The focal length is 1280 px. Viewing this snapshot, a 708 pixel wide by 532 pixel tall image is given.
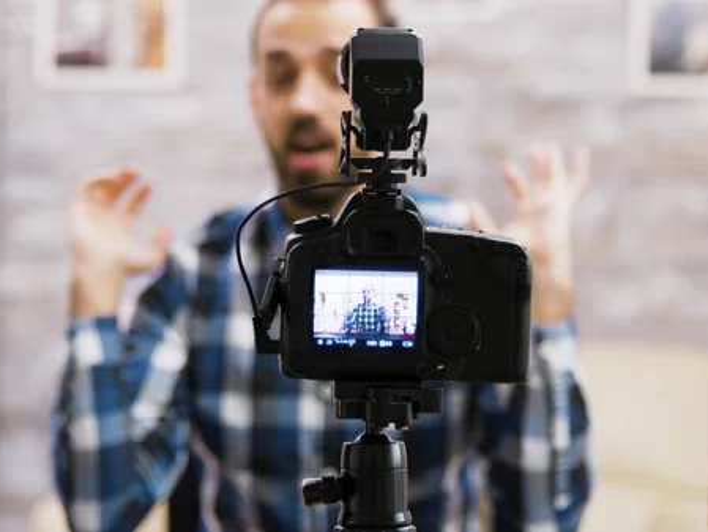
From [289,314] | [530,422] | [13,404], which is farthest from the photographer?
[13,404]

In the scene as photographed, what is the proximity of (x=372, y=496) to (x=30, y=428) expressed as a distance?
2202mm

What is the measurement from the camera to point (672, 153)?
3085 mm

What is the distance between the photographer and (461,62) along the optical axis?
3.07 meters

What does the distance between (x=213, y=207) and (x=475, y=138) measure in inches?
25.5

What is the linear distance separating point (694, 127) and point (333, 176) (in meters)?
1.02

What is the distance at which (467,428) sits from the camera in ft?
7.11

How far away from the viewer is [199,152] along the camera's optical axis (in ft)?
10.0

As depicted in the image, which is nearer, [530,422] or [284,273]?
[284,273]

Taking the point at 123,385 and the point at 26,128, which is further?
the point at 26,128

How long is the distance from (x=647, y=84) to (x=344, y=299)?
2194 millimetres

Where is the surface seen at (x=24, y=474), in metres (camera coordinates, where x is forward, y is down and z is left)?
(3.05, 0.50, 0.79)

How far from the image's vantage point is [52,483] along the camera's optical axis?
3037 millimetres

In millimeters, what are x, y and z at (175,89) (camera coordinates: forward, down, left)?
(3051, -423, 427)

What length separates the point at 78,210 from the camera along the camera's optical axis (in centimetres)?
216

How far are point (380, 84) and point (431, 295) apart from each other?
179 millimetres

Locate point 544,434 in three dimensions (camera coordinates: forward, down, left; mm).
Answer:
(2083, 274, -310)

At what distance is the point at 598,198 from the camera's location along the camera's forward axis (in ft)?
10.1

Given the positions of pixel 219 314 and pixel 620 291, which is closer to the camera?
pixel 219 314

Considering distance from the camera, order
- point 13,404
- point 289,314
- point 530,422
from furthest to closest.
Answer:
1. point 13,404
2. point 530,422
3. point 289,314

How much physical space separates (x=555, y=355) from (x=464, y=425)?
20 cm

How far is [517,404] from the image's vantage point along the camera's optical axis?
83.0 inches

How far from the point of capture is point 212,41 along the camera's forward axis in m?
3.05
